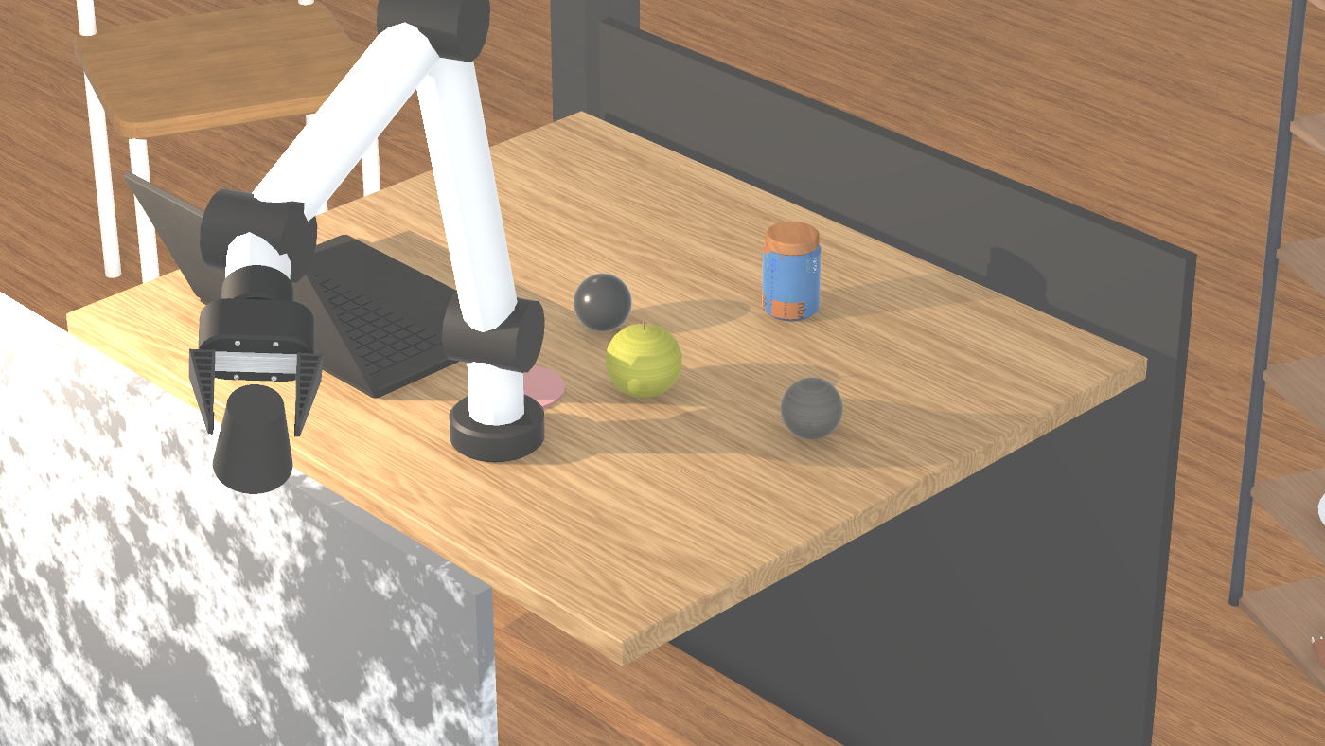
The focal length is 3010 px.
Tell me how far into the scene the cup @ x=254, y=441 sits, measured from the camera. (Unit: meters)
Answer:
2.63 metres
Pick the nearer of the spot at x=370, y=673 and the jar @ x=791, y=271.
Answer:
The spot at x=370, y=673
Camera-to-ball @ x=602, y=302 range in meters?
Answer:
3.39 metres
